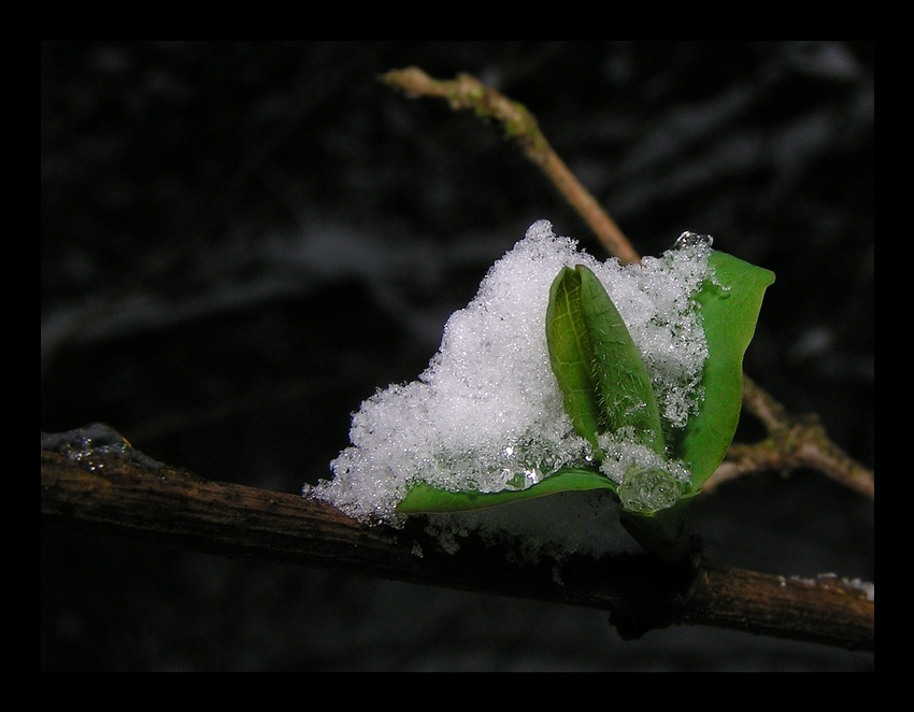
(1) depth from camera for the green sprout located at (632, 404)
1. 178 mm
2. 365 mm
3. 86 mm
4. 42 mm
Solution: 3. 86 mm
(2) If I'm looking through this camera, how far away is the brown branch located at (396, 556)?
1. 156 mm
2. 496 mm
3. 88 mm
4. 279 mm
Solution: 3. 88 mm
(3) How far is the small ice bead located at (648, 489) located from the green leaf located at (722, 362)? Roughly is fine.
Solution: 12 mm
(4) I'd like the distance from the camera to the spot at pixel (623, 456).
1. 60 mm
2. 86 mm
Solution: 2. 86 mm
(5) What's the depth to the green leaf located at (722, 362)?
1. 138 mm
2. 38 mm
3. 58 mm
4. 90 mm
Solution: 4. 90 mm
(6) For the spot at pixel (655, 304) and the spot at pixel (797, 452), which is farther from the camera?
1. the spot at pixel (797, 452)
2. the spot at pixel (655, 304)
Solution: 1. the spot at pixel (797, 452)
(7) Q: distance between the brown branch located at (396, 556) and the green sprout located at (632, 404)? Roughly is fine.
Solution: 20 mm
